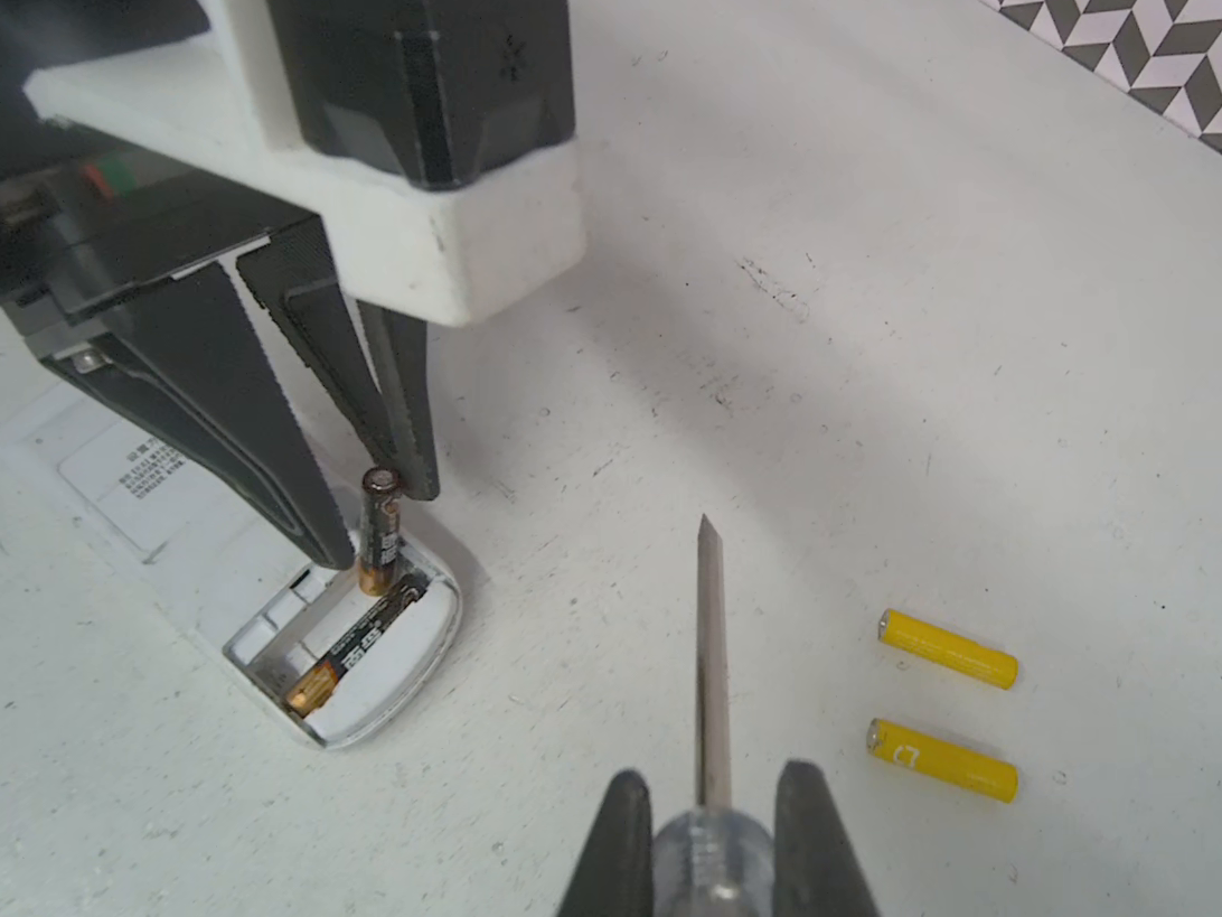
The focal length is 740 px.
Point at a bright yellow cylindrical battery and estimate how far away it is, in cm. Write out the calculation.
Position in the image: (910, 748)
Edge pixels: (868, 735), (1017, 786)
Apparent span = sqrt((1017 - 868)^2 + (786 - 735)^2) = 157 px
Actual span: about 4.5 cm
Distance = focal length * actual span / apparent span = 740 * 4.5 / 157 = 21.2 cm
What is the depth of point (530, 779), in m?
0.21
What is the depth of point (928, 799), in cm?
21.9
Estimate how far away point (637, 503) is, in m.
0.26
